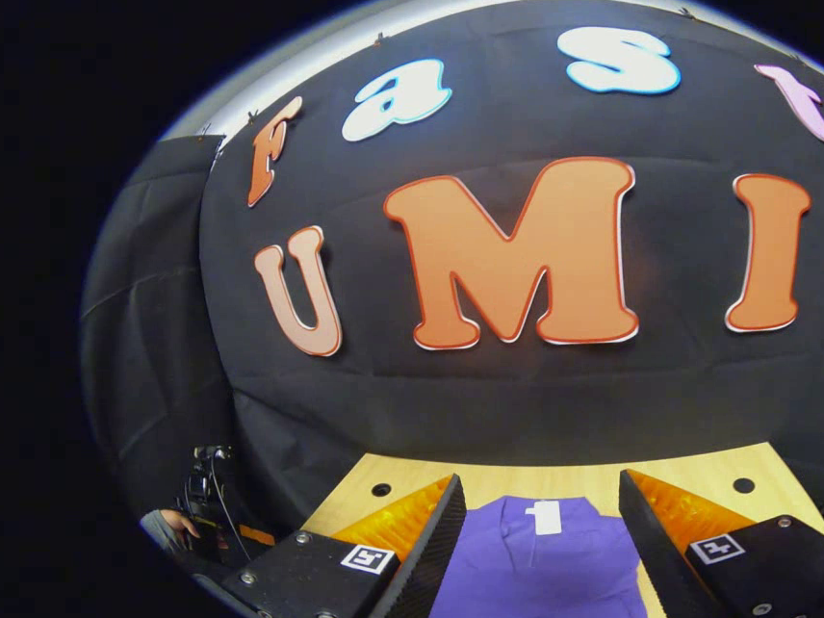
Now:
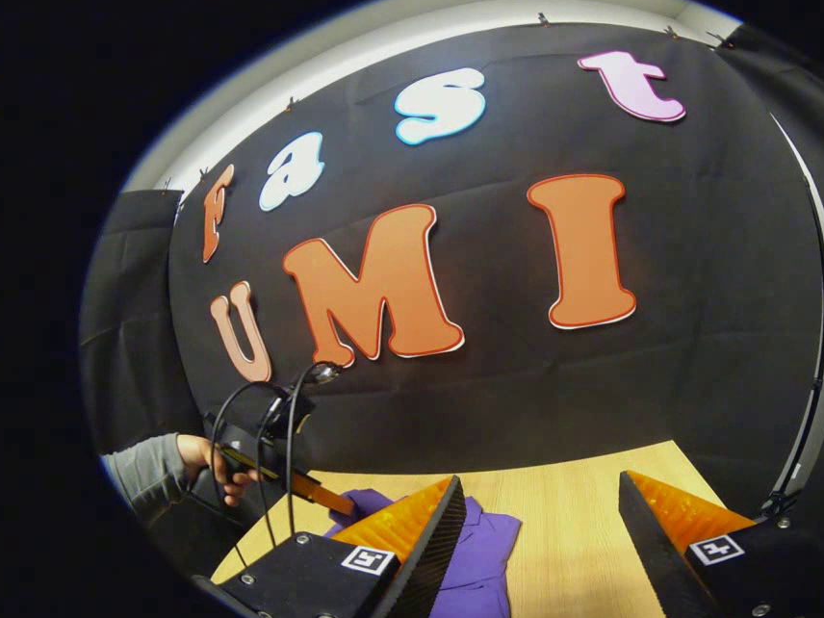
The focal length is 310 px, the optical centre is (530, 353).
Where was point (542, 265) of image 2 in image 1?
[733, 261]
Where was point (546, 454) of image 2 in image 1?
[660, 452]
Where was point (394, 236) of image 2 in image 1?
[572, 192]
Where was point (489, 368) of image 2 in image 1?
[648, 363]
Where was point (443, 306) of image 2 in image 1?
[622, 288]
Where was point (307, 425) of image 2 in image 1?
[380, 410]
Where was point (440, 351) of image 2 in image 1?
[604, 341]
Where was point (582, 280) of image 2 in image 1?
[763, 284]
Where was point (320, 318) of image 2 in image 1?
[436, 281]
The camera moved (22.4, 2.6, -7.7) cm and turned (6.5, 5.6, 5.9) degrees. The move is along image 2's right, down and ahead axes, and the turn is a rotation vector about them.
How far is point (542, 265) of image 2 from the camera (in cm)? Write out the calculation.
Same point in image 1: (733, 261)
Lens distortion: too large to triangulate
Estimated depth: about 48.4 cm
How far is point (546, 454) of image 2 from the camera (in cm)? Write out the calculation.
Same point in image 1: (660, 452)
Lens distortion: too large to triangulate
Estimated depth: about 70.2 cm
